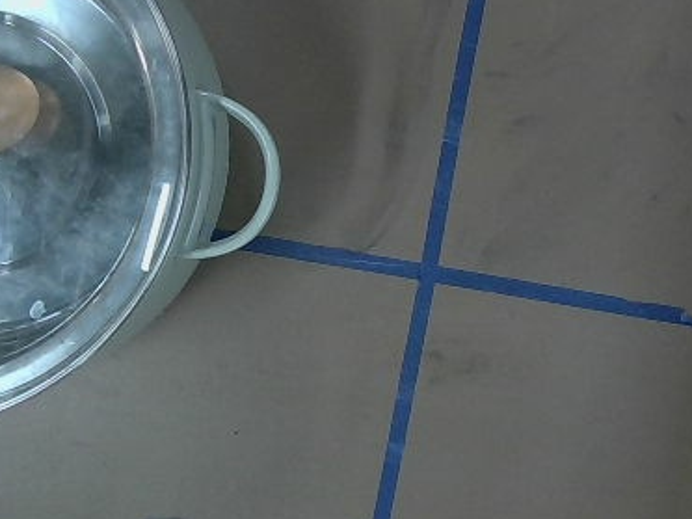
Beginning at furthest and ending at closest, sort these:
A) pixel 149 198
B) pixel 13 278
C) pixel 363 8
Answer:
pixel 363 8 → pixel 13 278 → pixel 149 198

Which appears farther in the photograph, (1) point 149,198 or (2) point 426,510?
(2) point 426,510

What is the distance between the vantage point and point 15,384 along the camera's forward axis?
360mm

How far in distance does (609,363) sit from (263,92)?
0.254 m

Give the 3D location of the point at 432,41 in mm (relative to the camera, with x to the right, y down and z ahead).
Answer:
(49, -123, 479)

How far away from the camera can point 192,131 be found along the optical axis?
14.18 inches

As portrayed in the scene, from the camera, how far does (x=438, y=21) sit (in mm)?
478

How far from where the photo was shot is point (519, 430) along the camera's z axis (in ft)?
1.648

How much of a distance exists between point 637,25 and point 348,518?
32.9 cm

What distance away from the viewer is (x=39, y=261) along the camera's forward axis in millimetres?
409

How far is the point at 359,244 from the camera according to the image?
1.606ft

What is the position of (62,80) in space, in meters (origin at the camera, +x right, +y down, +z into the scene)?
(-0.133, -0.084, 0.405)

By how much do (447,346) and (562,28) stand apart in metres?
0.194

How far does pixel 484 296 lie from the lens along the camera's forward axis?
19.46 inches

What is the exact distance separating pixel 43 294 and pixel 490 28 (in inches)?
10.85

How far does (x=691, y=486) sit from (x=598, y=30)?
0.898ft

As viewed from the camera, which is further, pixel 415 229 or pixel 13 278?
pixel 415 229

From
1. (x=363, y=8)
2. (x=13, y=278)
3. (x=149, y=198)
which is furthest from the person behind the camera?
(x=363, y=8)

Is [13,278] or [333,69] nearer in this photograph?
[13,278]

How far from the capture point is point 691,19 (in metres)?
0.481

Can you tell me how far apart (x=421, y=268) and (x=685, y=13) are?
0.212 m

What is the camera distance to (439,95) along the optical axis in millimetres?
482

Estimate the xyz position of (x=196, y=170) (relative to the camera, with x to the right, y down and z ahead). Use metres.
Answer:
(-0.063, -0.038, 0.367)
